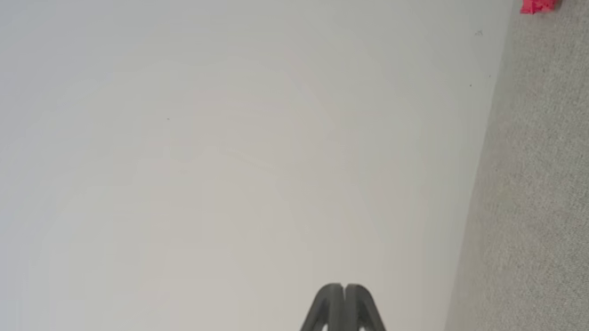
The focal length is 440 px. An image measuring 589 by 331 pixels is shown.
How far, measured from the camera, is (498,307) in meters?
0.284

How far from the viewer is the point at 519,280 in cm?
25.6

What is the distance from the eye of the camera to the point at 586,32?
0.683ft

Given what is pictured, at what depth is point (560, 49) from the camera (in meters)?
0.234

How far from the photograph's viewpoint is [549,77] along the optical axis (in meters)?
0.243

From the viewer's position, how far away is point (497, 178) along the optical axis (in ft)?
1.008

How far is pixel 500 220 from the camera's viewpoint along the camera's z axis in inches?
11.62

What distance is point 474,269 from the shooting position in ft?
1.128

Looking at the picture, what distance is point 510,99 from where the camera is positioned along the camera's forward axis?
30.1cm
